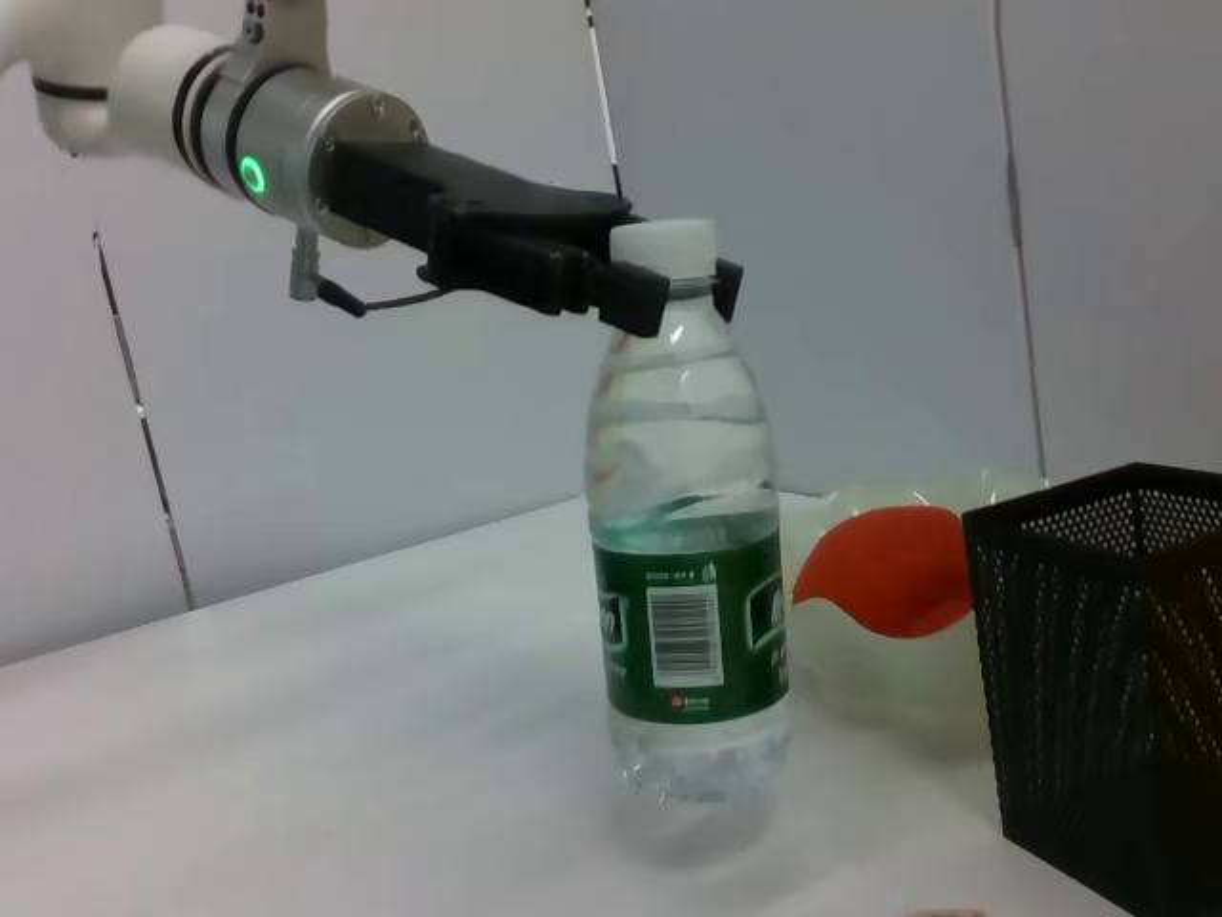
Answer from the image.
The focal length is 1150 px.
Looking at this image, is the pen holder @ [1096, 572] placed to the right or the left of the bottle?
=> right
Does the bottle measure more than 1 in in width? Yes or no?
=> yes
